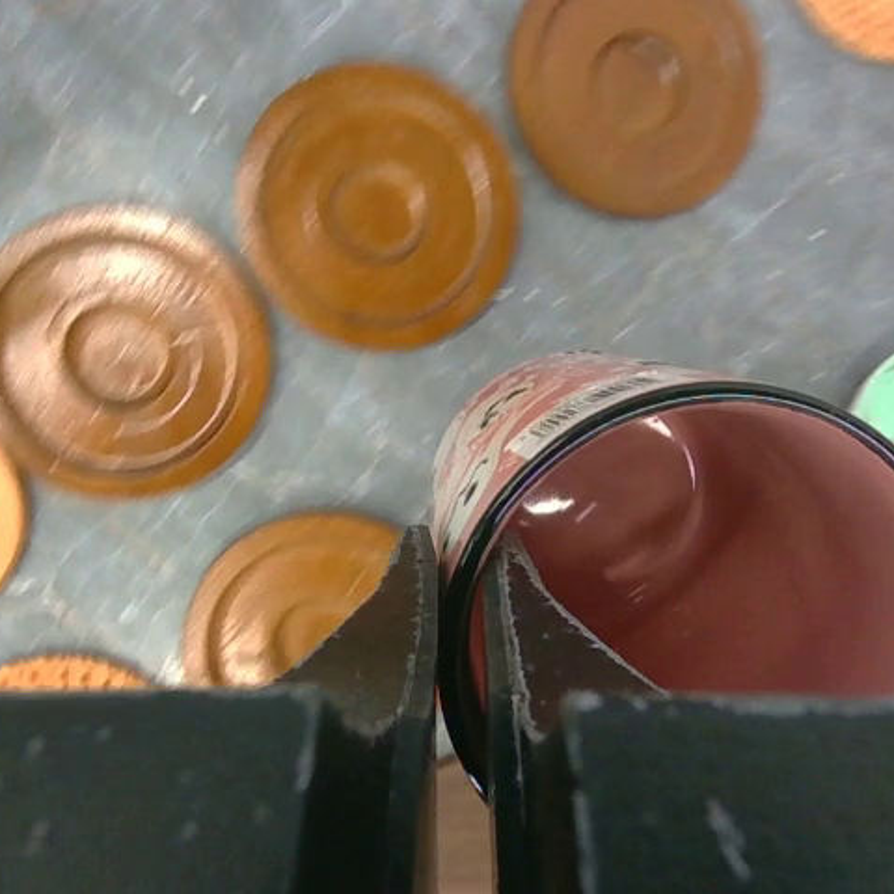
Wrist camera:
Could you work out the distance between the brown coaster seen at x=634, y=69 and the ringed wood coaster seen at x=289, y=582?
25.0 centimetres

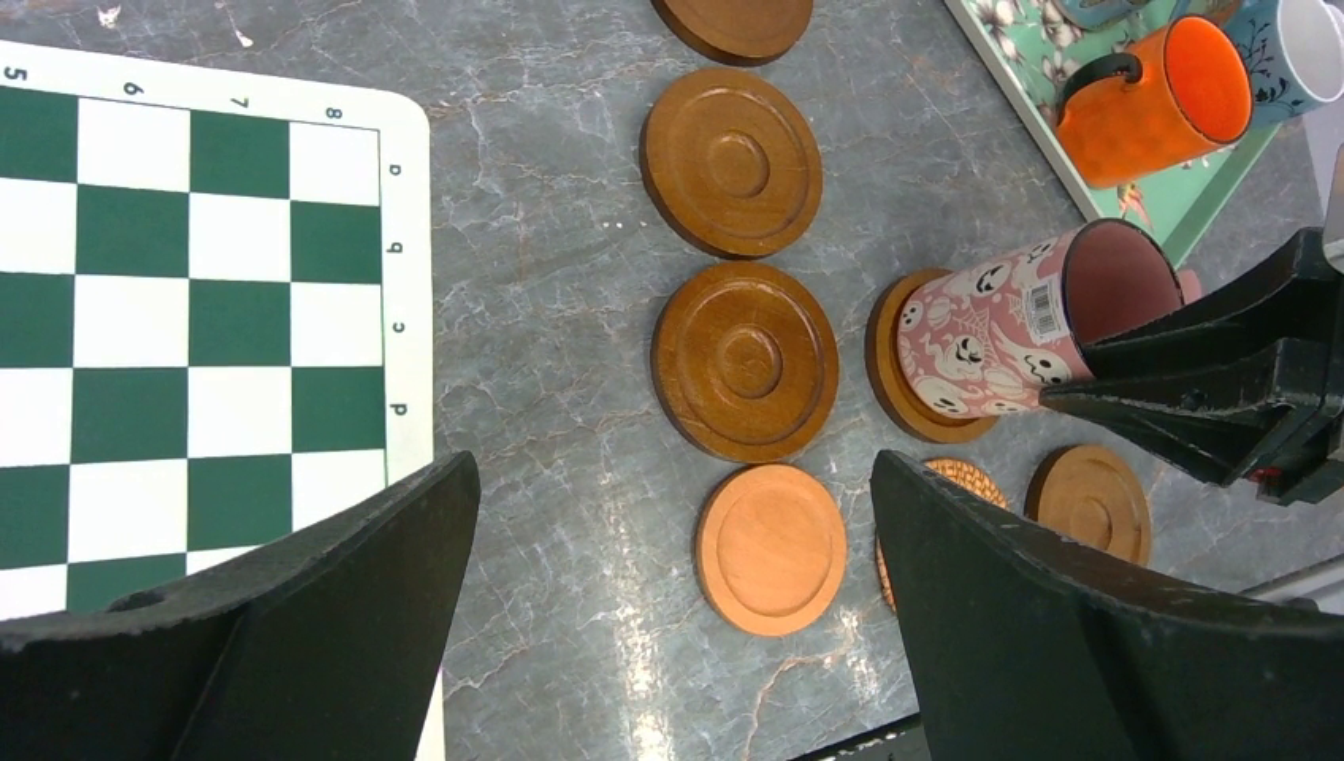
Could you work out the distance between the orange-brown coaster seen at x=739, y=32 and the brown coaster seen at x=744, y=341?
18.1 centimetres

